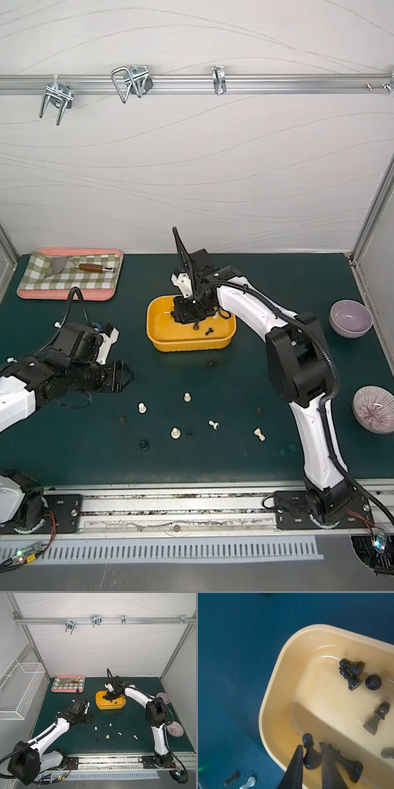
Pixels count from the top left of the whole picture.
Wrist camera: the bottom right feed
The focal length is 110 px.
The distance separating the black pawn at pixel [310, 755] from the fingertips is 0.9 cm.
